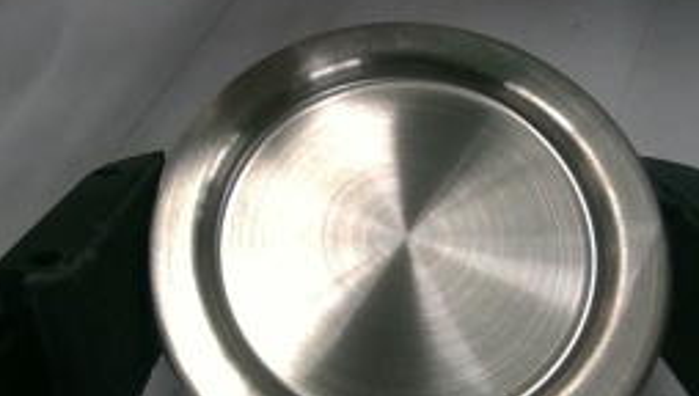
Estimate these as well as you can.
What's the camera's distance to pixel (664, 372)? Reply in plain English. Answer: Estimated at 10.0 cm.
What is the distance between the camera and pixel (639, 100)? Reply in plain English. Answer: It's roughly 13.2 cm from the lens.
How far off is pixel (499, 320) from pixel (34, 20)? Reply in plain English. Answer: Around 12.5 cm, point to point.
Depth-wise, how much farther is pixel (119, 81) than pixel (282, 378)? Reply in plain English. Answer: Approximately 5.9 cm.
Give me the direct distance from pixel (119, 81) to pixel (664, 42). Reply in plain English. Answer: roughly 12.4 cm
